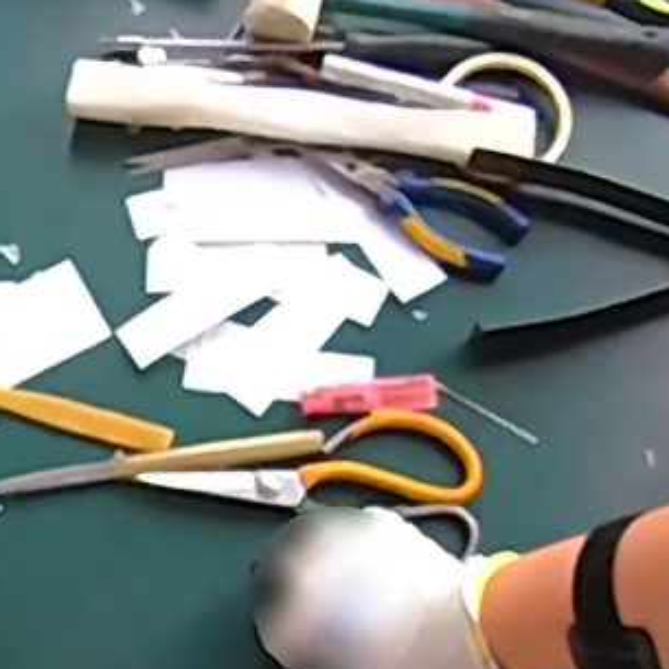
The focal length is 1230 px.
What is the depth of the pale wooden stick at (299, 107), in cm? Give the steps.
Edge pixels: (68, 86), (536, 140)
Actual span ≈ 30.7 cm
Apparent span = sqrt((536 - 68)^2 + (140 - 86)^2) = 471 px
Depth = focal length * actual span / apparent span = 1230 * 30.7 / 471 = 80.2 cm
